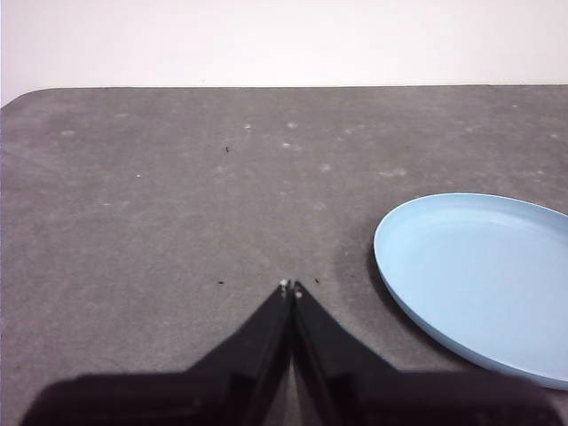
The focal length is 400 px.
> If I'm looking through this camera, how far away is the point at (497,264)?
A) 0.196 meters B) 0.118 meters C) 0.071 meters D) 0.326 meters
D
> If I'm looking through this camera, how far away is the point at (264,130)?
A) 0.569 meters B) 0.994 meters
A
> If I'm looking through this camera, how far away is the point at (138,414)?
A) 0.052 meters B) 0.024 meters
A
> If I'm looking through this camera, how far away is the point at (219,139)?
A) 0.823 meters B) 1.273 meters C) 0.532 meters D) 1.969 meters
C
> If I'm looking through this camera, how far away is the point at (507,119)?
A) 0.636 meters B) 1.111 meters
A
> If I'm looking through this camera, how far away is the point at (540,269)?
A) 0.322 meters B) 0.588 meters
A
